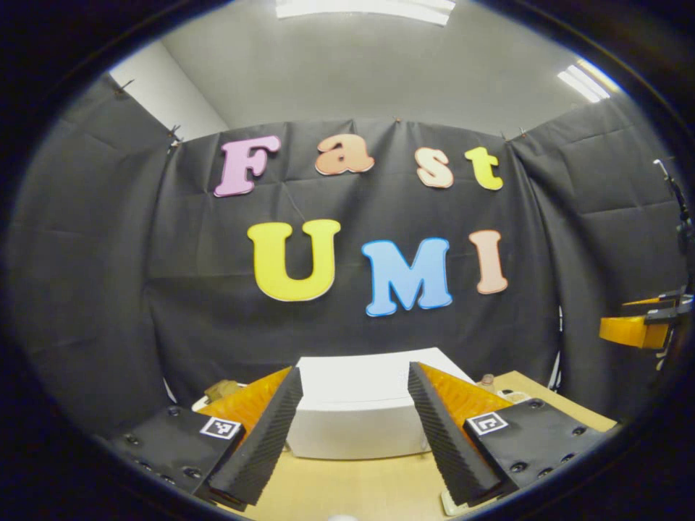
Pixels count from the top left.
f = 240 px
Compare the depth of the point at (420,153) and the point at (321,371). Which is farther? Answer in a sentence.
Answer: It's the point at (420,153).
Which is further into the scene, the point at (363,401) or the point at (533,184)? Answer in a sentence.
Answer: I think the point at (533,184).
How far does the point at (504,198) lie from the point of view of this shot (mm)? Tell me briefly.
Answer: Estimated at 982 mm.
Find the depth of the point at (465,142). In mm, please. Tell me briefly.
Answer: Roughly 1036 mm from the viewpoint.
Can you tell how far the point at (448,389) is from the camera (mm)? Answer in a sentence.
Answer: I'd estimate 96 mm.
